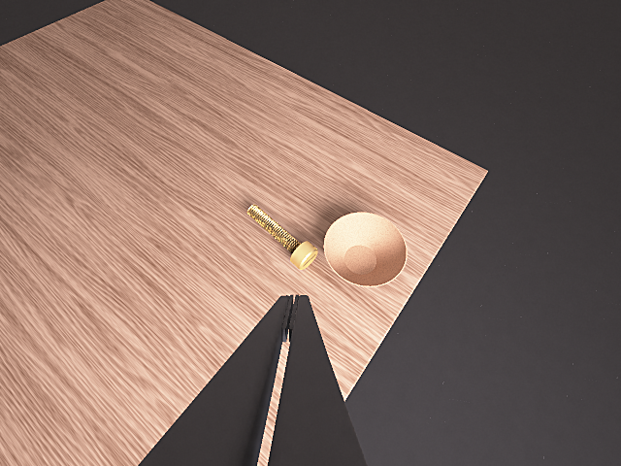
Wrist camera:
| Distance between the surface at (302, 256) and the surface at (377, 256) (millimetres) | 115 |
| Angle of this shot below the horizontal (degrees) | 61 |
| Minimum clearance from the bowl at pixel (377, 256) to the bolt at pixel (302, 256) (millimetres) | 14 |
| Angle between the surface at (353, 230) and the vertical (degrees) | 40 |
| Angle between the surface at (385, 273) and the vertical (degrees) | 39 |
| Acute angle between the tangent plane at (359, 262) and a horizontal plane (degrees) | 0 |
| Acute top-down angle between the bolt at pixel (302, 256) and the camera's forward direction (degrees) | 48 |
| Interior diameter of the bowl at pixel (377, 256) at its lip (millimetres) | 109 |
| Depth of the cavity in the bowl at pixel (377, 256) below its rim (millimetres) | 40 |
